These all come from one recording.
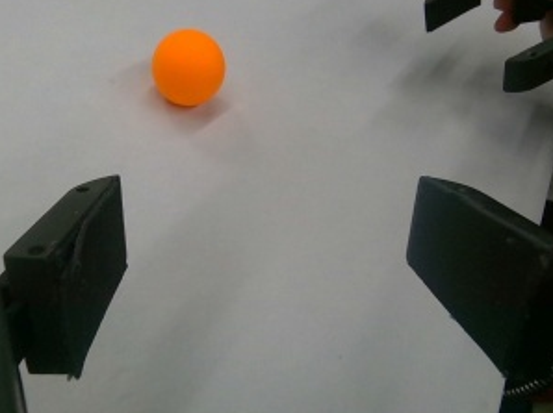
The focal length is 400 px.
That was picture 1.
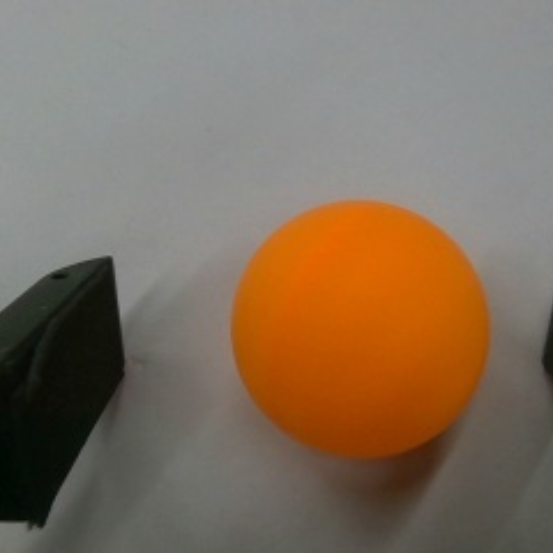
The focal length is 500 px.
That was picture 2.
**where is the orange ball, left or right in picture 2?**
Right

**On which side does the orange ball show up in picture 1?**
Left

